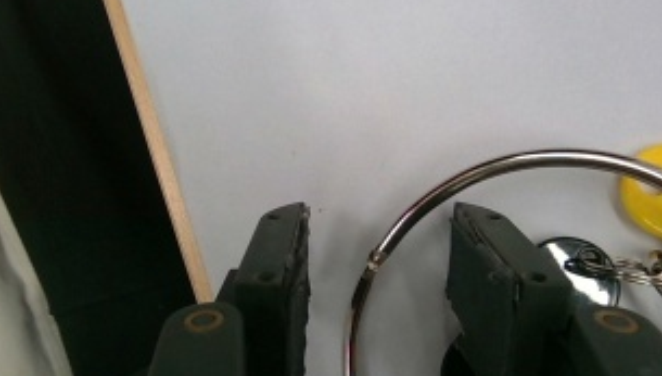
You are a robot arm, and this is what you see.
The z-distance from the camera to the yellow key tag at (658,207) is 101 mm.
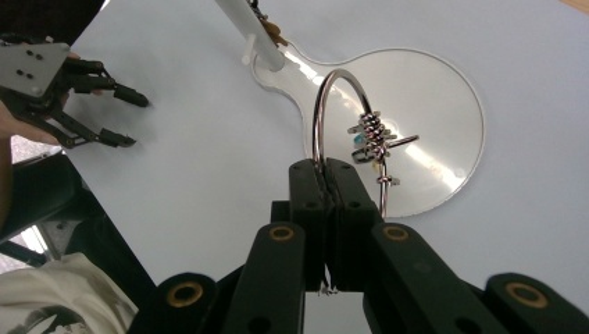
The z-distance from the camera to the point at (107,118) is 421 mm.
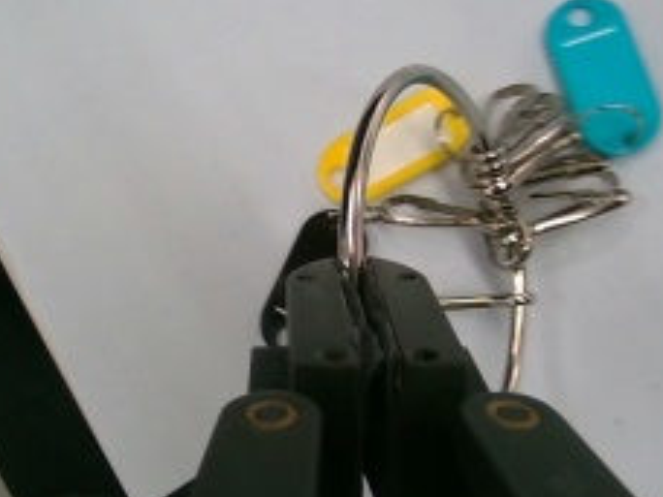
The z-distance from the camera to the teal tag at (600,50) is 184 mm.
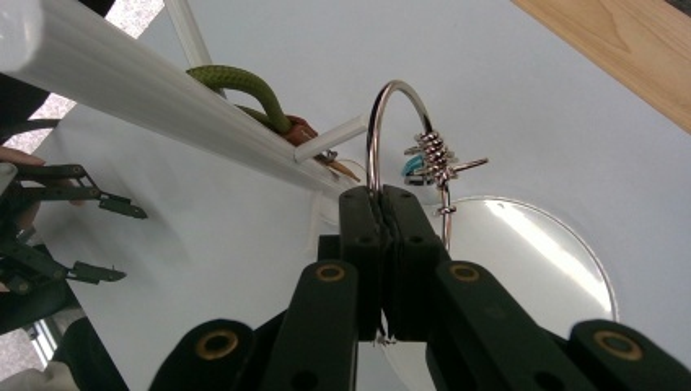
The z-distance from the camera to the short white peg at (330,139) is 156 mm.
